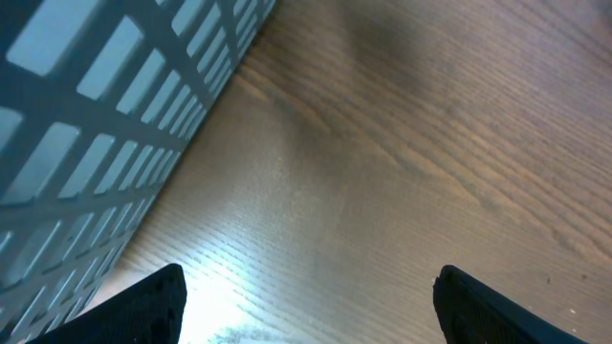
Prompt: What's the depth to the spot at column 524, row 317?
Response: The z-distance from the camera to the spot at column 524, row 317 is 6.2 cm.

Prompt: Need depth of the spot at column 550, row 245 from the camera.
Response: From the lens, the spot at column 550, row 245 is about 30.3 cm away.

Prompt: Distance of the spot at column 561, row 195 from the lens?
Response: The spot at column 561, row 195 sits 30.7 cm from the camera.

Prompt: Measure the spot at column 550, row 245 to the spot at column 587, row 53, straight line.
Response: The spot at column 587, row 53 lies at a distance from the spot at column 550, row 245 of about 20.2 cm.

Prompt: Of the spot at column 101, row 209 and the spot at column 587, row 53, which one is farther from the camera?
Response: Between the spot at column 587, row 53 and the spot at column 101, row 209, the more distant from the lens is the spot at column 587, row 53.

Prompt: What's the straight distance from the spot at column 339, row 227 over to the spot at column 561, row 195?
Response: The direct distance between the spot at column 339, row 227 and the spot at column 561, row 195 works out to 22.7 cm.

